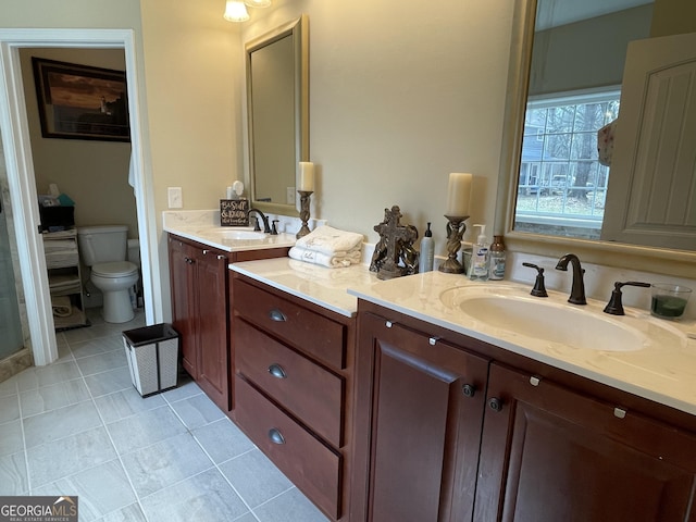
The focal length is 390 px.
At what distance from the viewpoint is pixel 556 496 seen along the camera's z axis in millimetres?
767

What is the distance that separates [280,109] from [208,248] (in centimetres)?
91

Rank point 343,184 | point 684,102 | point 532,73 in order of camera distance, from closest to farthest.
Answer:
point 684,102 < point 532,73 < point 343,184

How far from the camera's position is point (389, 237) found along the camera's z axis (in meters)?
1.55

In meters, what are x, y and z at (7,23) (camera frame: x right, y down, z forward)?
(-1.90, -1.33, 2.20)

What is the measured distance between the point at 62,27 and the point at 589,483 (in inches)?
122

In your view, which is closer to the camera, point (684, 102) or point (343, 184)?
point (684, 102)

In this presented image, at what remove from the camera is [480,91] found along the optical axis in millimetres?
1371

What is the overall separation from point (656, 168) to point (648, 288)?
321mm

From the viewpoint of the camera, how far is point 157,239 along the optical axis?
2471mm

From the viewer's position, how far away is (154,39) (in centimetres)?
228

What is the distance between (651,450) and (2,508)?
2082 mm

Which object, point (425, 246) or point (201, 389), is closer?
point (425, 246)

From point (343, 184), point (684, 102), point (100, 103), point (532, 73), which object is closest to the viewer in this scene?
point (684, 102)

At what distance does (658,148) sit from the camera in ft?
3.39

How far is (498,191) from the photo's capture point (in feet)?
4.37

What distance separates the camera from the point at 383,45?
1.65 m

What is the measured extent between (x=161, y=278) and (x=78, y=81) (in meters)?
2.16

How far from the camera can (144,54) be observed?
2266 millimetres

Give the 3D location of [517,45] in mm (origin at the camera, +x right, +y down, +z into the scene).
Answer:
(532, -680, 1239)

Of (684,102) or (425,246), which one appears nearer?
(684,102)

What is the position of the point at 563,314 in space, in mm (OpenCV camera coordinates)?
(600, 150, 1095)

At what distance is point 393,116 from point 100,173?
3.15m
